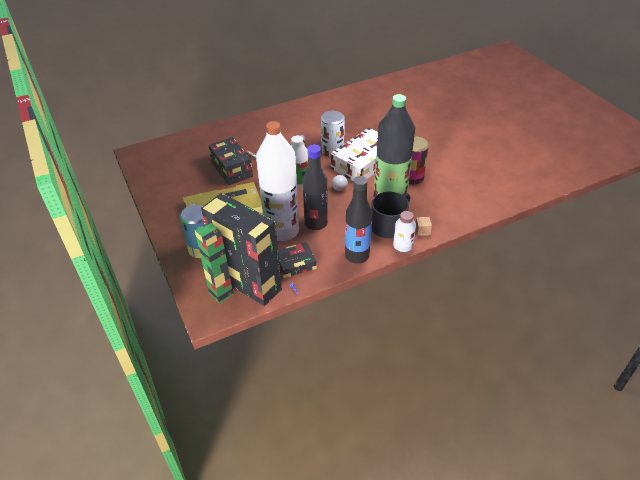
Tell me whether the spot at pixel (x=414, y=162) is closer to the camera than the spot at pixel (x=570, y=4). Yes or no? yes
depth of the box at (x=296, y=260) 135 cm
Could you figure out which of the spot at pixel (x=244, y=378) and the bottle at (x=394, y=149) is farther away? the spot at pixel (x=244, y=378)
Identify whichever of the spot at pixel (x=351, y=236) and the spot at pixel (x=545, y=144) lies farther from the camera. the spot at pixel (x=545, y=144)
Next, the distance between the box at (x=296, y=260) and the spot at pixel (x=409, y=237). 27 cm
